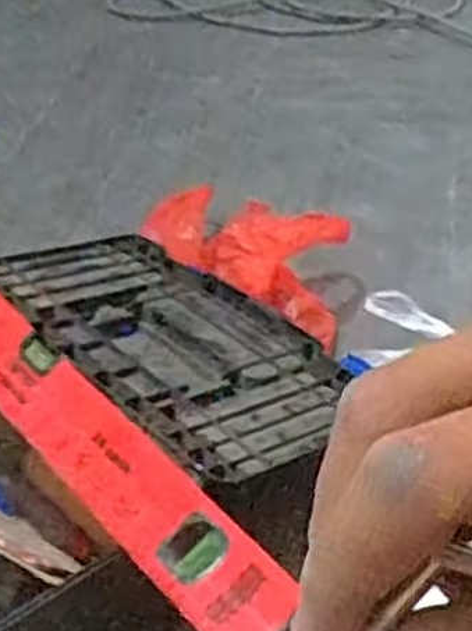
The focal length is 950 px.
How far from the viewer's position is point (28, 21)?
1.893 m

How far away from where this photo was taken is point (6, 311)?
76.0cm

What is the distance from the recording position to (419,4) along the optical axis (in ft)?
5.702

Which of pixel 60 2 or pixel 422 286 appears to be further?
pixel 60 2

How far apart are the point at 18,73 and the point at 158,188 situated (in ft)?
1.811

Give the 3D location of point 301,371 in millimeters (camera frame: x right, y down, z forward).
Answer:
(57, 48, 826)

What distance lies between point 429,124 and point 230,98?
0.991 ft

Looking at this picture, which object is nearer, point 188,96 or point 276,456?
point 276,456

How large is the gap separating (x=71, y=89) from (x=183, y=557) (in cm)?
113.3

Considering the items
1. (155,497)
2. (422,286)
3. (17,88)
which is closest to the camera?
(155,497)

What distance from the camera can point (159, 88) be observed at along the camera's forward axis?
4.976 ft

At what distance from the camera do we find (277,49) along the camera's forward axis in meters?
1.679

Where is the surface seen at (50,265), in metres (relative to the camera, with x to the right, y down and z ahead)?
(-0.179, -0.046, 0.957)

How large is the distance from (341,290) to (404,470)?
0.931 metres

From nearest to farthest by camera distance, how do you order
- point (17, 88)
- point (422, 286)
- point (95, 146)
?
1. point (422, 286)
2. point (95, 146)
3. point (17, 88)

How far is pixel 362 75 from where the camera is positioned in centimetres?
154.2

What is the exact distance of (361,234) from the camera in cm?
117.6

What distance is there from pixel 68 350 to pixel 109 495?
0.234m

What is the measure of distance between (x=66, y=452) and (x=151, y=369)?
181 mm

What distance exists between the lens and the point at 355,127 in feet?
4.646

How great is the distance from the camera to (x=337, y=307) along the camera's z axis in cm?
107.0

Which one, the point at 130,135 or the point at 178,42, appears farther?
the point at 178,42

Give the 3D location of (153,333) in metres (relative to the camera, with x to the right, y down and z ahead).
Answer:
(-0.073, 0.017, 0.872)
